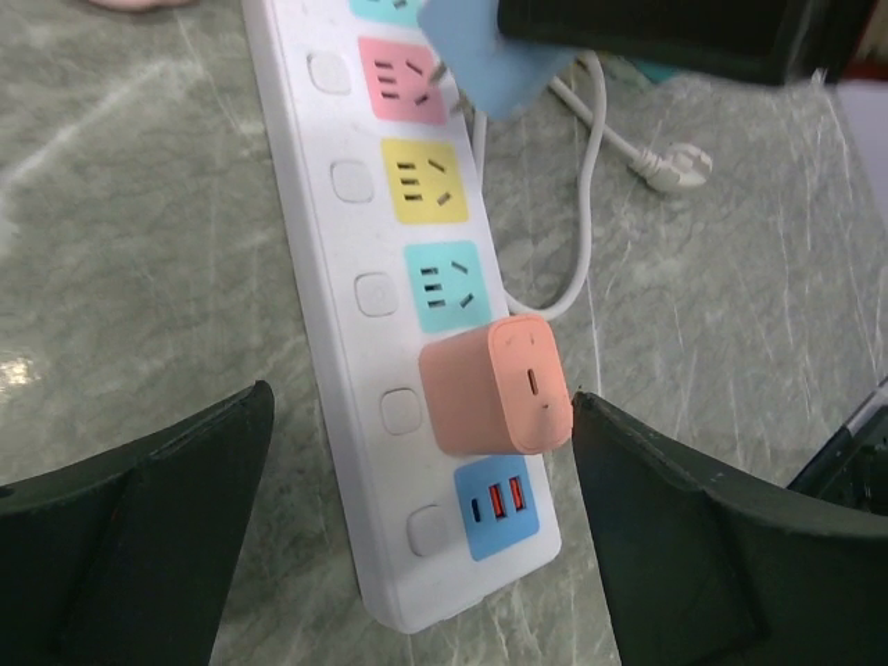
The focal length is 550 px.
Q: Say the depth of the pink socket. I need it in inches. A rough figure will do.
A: 8
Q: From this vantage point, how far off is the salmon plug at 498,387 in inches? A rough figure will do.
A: 6
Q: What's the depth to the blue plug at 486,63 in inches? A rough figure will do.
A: 6
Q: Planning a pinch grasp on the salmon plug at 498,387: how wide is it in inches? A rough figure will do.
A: 2
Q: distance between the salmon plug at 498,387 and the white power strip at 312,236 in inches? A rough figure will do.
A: 3
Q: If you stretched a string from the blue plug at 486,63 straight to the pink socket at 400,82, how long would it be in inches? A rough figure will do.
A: 3
